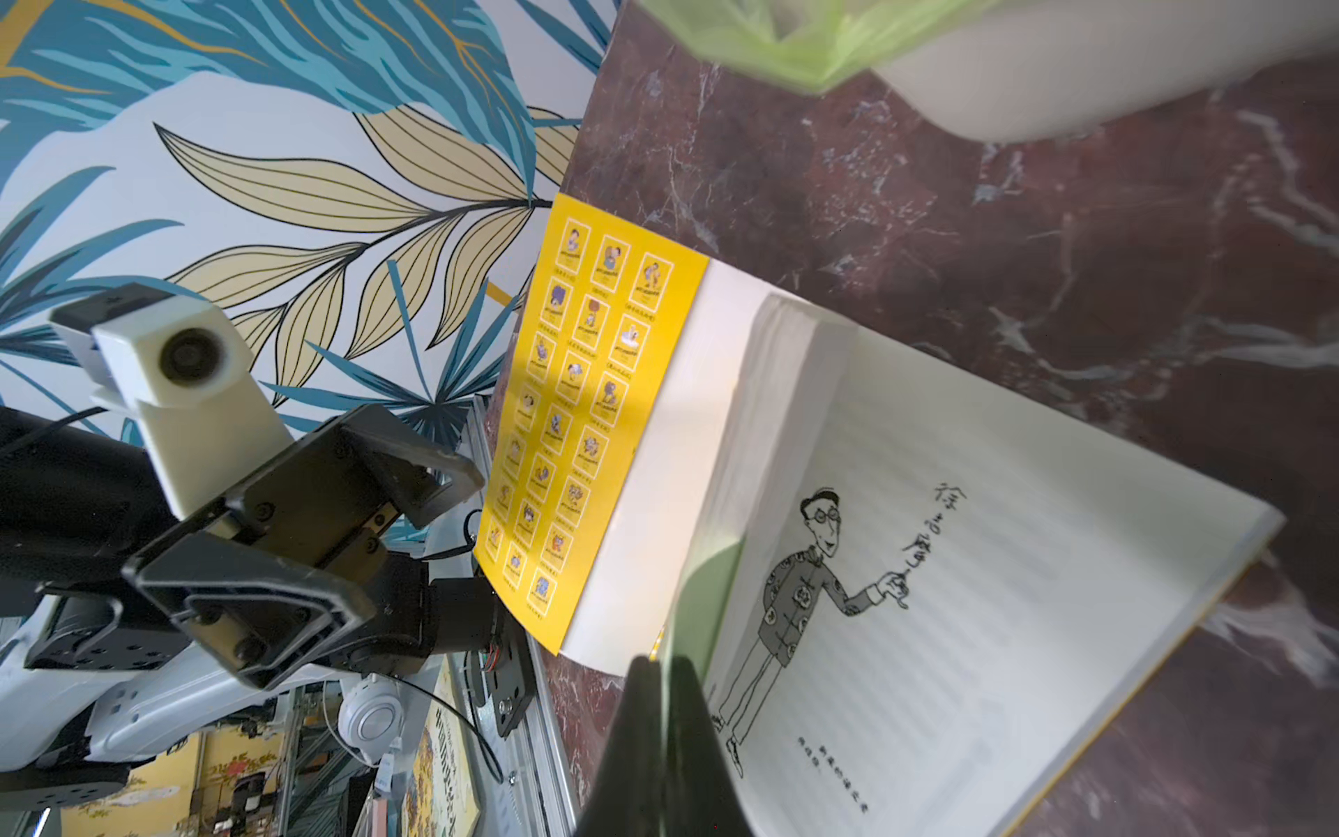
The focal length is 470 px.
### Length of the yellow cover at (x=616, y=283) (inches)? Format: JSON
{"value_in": 7.2}

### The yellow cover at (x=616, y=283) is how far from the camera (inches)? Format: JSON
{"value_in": 8.9}

